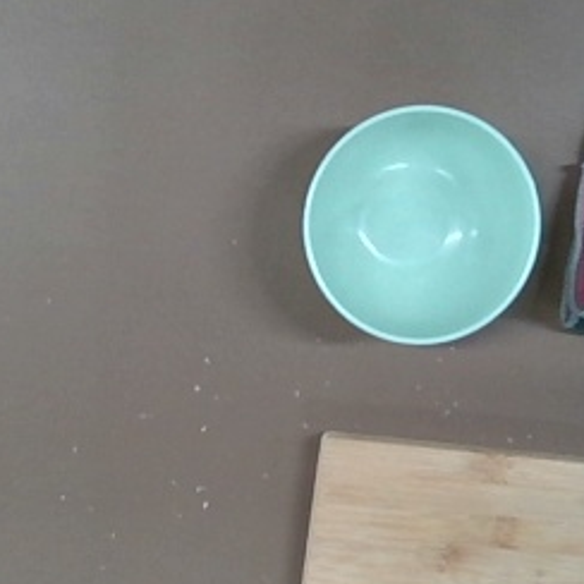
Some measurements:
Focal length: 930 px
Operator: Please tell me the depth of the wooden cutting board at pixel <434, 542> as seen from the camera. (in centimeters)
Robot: 52.6
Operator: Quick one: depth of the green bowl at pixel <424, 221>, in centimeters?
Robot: 50.4
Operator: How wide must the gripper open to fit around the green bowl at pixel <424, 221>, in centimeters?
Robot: 11.9
